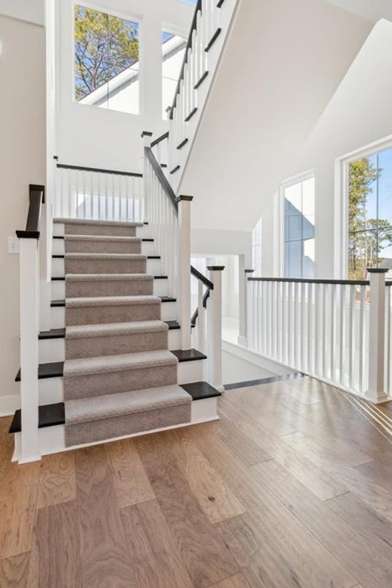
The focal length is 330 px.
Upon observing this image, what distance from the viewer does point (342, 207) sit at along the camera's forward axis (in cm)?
391

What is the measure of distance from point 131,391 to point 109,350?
1.11 ft

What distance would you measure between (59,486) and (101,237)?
7.19 feet

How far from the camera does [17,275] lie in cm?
231

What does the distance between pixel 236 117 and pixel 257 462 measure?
271 centimetres

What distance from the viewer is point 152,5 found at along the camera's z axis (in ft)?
16.1

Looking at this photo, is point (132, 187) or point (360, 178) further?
point (132, 187)

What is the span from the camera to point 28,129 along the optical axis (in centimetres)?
224

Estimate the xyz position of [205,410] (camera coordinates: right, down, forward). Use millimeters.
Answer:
(59, 750, 2173)

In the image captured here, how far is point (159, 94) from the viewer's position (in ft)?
16.5

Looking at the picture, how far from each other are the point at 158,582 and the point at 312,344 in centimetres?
260

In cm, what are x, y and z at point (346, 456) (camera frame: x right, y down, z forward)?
(78, 84, 174)

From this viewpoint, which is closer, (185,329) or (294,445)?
(294,445)

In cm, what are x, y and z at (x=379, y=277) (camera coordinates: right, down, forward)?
(135, -12, 245)

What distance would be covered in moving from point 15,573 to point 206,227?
3448mm

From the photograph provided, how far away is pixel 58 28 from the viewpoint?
4.38 m

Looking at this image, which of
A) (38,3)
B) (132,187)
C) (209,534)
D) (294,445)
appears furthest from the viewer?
(132,187)

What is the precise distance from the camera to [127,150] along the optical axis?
191 inches

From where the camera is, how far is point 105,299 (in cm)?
255

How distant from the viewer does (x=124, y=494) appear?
57.7 inches

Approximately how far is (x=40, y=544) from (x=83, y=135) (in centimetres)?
469

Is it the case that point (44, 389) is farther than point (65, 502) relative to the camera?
Yes

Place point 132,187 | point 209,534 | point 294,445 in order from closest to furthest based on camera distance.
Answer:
point 209,534 → point 294,445 → point 132,187
